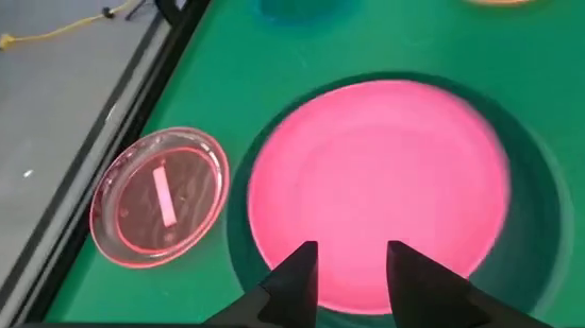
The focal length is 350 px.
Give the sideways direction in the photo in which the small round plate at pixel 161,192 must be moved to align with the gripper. right
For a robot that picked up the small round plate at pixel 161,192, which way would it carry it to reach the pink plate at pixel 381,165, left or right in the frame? right
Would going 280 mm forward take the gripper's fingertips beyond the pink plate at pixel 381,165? Yes.
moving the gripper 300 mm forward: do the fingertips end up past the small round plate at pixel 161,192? Yes.
